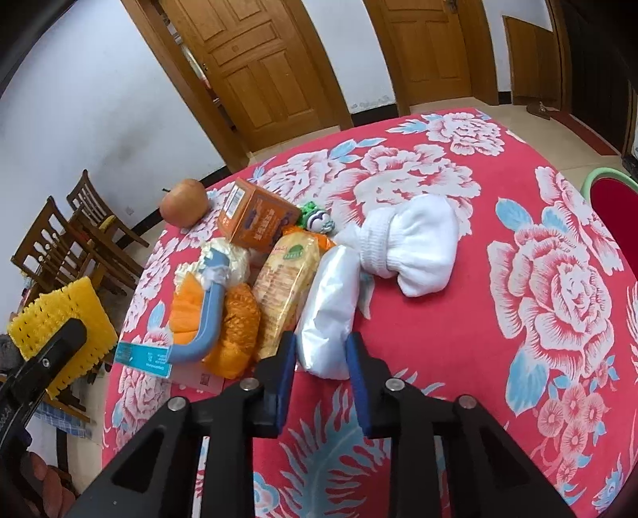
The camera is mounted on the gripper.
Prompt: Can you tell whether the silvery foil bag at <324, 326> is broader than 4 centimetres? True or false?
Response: False

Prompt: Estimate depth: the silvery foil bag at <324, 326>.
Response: 11.9 centimetres

